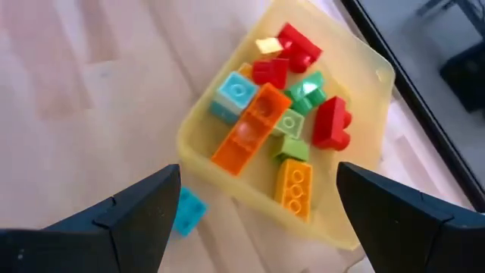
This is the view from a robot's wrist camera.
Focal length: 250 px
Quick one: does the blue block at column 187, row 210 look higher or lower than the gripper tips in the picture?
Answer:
Lower.
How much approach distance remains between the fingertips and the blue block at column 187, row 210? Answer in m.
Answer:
0.084 m.
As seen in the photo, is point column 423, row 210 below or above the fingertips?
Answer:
Below.
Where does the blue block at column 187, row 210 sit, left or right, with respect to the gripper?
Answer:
Left.
